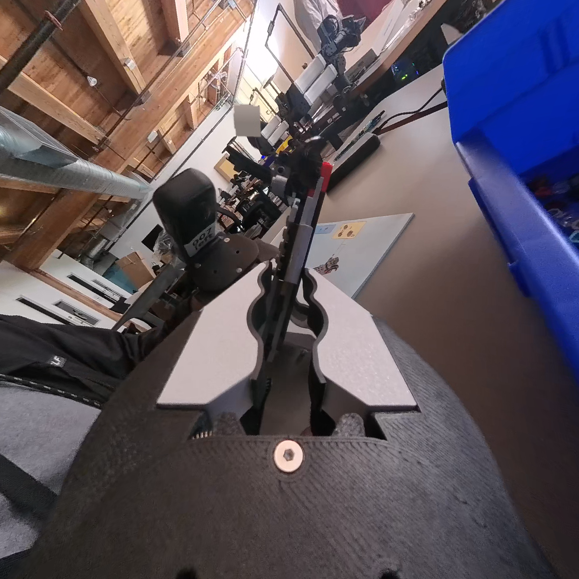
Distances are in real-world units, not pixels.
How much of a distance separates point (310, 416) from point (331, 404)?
130mm

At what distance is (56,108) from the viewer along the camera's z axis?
3.257 meters

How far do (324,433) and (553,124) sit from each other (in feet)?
0.848

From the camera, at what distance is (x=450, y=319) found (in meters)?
0.157

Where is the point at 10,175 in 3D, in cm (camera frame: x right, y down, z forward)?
(-274.0, -112.5, 238.8)

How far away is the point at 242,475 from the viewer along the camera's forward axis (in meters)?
0.047

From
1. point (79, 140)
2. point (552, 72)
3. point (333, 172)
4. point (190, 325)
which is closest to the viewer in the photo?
point (190, 325)

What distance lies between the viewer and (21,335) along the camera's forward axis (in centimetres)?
29.4

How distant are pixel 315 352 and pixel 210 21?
23.550ft

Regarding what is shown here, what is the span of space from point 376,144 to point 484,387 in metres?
0.449

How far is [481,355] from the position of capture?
0.434 ft

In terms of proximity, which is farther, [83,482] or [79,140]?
[79,140]

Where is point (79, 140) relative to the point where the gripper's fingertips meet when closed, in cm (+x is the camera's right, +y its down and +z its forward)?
(-379.3, -267.8, 424.2)

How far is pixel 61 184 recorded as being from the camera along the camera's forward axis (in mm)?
3189

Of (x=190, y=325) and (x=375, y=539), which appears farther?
(x=190, y=325)

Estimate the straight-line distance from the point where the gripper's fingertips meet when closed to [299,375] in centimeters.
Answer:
12.0

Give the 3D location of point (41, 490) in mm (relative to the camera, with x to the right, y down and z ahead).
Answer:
(-194, 157, 190)

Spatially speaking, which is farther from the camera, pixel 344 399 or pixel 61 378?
pixel 61 378

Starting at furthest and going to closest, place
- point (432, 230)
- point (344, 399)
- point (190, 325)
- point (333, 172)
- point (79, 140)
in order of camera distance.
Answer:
point (79, 140) → point (333, 172) → point (432, 230) → point (190, 325) → point (344, 399)

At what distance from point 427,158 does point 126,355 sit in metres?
0.499

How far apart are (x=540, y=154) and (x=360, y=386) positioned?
0.225 m

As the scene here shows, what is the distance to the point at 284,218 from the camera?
618mm

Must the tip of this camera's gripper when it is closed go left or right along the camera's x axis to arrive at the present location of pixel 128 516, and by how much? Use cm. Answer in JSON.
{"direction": "left", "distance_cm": 2.6}

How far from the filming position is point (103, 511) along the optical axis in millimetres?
43

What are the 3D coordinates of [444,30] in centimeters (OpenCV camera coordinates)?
(82.1, -136.8, 128.5)

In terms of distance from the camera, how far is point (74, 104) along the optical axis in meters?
3.893

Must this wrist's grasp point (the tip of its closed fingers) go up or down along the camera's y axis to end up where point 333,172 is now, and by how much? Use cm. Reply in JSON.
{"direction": "up", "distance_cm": 21.3}
